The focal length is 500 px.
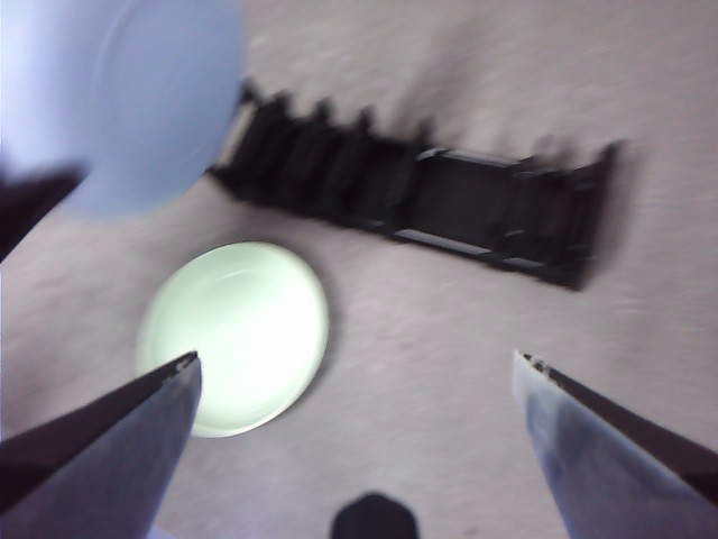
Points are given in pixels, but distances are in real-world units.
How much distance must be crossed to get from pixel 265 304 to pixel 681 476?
49.4 centimetres

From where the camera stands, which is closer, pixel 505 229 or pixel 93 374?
pixel 505 229

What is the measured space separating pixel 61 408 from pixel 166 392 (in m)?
0.553

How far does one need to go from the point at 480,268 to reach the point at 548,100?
0.687 ft

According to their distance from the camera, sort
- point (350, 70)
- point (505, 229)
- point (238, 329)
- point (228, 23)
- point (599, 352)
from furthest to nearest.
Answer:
point (350, 70) > point (238, 329) > point (505, 229) > point (599, 352) > point (228, 23)

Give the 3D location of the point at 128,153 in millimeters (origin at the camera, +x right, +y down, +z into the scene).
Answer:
(-142, -68, 302)

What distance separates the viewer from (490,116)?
56.7 cm

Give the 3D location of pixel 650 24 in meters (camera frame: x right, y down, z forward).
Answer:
(0.313, -0.270, 0.561)

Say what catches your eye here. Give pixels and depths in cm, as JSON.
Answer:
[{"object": "blue plate", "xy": [123, 102], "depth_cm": 28.7}]

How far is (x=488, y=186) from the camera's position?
529 mm

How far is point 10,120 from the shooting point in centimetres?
25.4

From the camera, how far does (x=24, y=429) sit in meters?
0.557

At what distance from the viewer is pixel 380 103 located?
610mm

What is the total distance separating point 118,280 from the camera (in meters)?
0.603

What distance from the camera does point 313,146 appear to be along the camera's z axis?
0.552m

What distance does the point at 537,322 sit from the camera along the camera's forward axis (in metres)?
0.475

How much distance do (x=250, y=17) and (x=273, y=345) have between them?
0.480m

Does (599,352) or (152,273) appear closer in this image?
(599,352)
